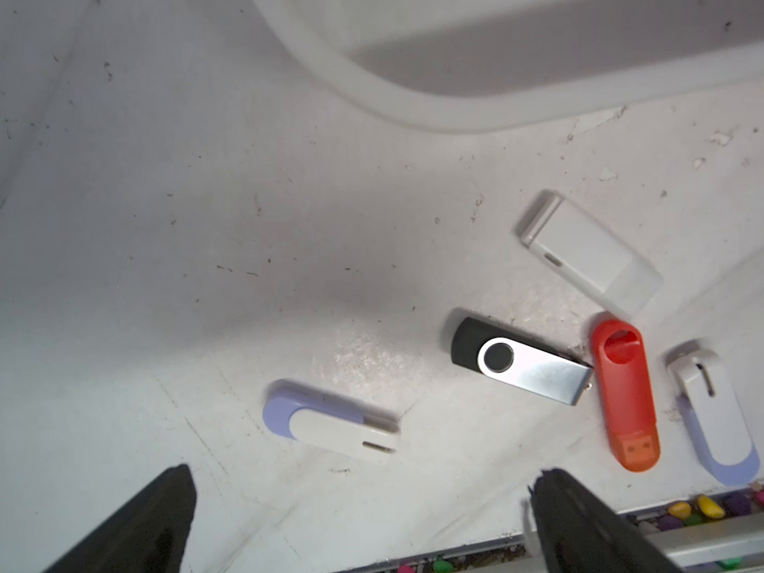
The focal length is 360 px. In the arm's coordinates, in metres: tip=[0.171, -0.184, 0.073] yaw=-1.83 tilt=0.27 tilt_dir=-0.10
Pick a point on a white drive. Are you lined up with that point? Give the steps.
White drive: pixel (588, 255)
Spot straight below the gripper: (376, 382)
Offset right in the picture ≈ 0.078 m
Offset up in the picture ≈ 0.052 m
Picture right, in the arm's axes = (cos(yaw), sin(yaw)) = (cos(-1.83), sin(-1.83)) = (-0.256, -0.967)
Picture up, in the arm's axes = (-sin(yaw), cos(yaw)) = (0.967, -0.256)
Move = offset right · picture right + offset up · picture up = 0.078 · (-0.256, -0.967) + 0.052 · (0.967, -0.256) = (0.030, -0.089) m
New position = tip + move = (0.171, -0.184) + (0.030, -0.089) = (0.201, -0.273) m
Distance to move = √(0.030² + (-0.089)²) = 0.094 m
Lined up (within 0.02 m)? 0.094 ≥ 0.02, so no
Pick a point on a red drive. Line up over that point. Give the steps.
Red drive: pixel (624, 394)
Spot straight below the gripper: (376, 382)
Offset right in the picture ≈ 0.099 m
Offset up in the picture ≈ -0.001 m
Picture right, in the arm's axes = (cos(yaw), sin(yaw)) = (cos(-1.83), sin(-1.83)) = (-0.256, -0.967)
Picture up, in the arm's axes = (-sin(yaw), cos(yaw)) = (0.967, -0.256)
Move = offset right · picture right + offset up · picture up = 0.099 · (-0.256, -0.967) + (-0.001) · (0.967, -0.256) = (-0.026, -0.095) m
New position = tip + move = (0.171, -0.184) + (-0.026, -0.095) = (0.145, -0.279) m
Distance to move = √((-0.026)² + (-0.095)²) = 0.098 m
Lined up to begin with (within 0.02 m)? 0.098 ≥ 0.02, so no
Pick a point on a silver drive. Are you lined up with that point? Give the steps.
Silver drive: pixel (519, 368)
Spot straight below the gripper: (376, 382)
Offset right in the picture ≈ 0.056 m
Offset up in the picture ≈ 0.011 m
Picture right, in the arm's axes = (cos(yaw), sin(yaw)) = (cos(-1.83), sin(-1.83)) = (-0.256, -0.967)
Picture up, in the arm's axes = (-sin(yaw), cos(yaw)) = (0.967, -0.256)
Move = offset right · picture right + offset up · picture up = 0.056 · (-0.256, -0.967) + 0.011 · (0.967, -0.256) = (-0.004, -0.057) m
New position = tip + move = (0.171, -0.184) + (-0.004, -0.057) = (0.167, -0.241) m
Distance to move = √((-0.004)² + (-0.057)²) = 0.057 m
Lined up (within 0.02 m)? 0.057 ≥ 0.02, so no
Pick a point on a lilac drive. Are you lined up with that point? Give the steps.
Lilac drive: pixel (331, 428)
Spot straight below the gripper: (376, 382)
Offset right in the picture ≈ -0.020 m
Offset up in the picture ≈ -0.019 m
Picture right, in the arm's axes = (cos(yaw), sin(yaw)) = (cos(-1.83), sin(-1.83)) = (-0.256, -0.967)
Picture up, in the arm's axes = (-sin(yaw), cos(yaw)) = (0.967, -0.256)
Move = offset right · picture right + offset up · picture up = -0.020 · (-0.256, -0.967) + (-0.019) · (0.967, -0.256) = (-0.013, 0.024) m
New position = tip + move = (0.171, -0.184) + (-0.013, 0.024) = (0.158, -0.160) m
Distance to move = √((-0.013)² + 0.024²) = 0.027 m
Lined up (within 0.02 m)? 0.027 ≥ 0.02, so no
